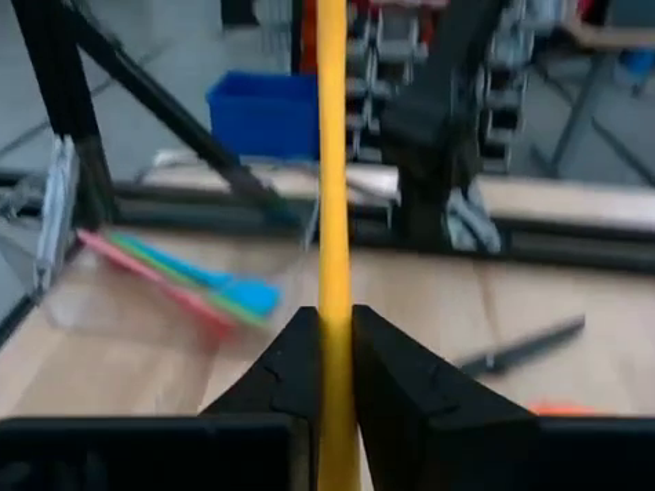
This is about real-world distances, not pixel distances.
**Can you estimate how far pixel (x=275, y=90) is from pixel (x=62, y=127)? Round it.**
~206 centimetres.

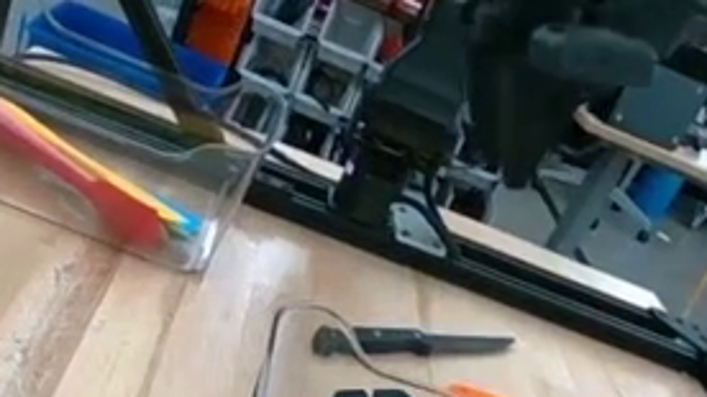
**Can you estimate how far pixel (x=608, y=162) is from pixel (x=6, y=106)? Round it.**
~242 centimetres.

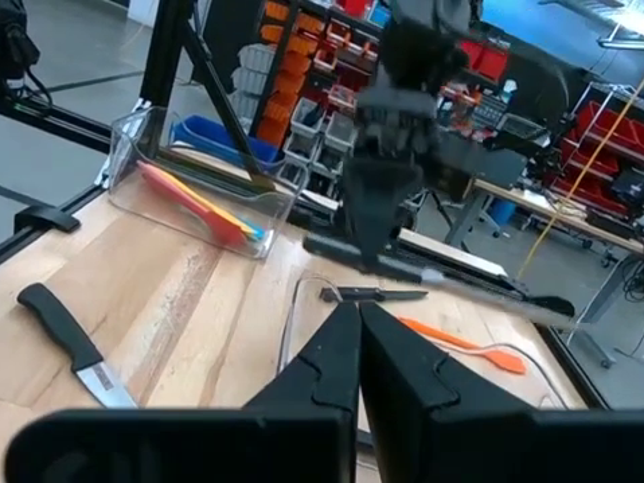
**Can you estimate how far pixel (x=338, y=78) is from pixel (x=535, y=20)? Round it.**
~368 centimetres.

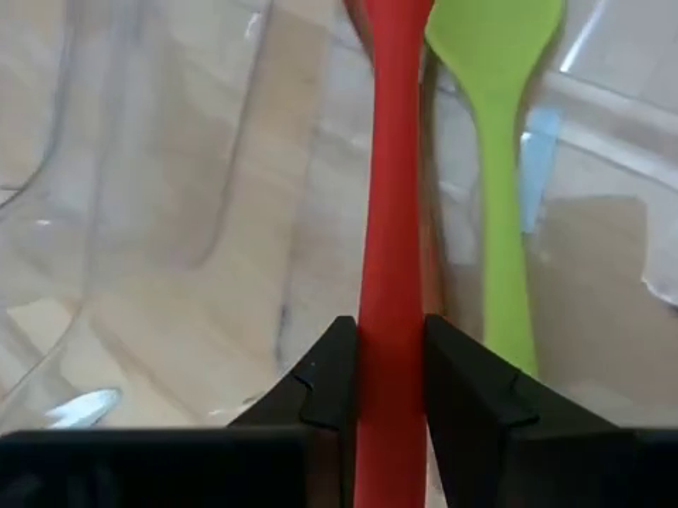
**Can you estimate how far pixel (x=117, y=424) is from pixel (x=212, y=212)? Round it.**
~15 centimetres.

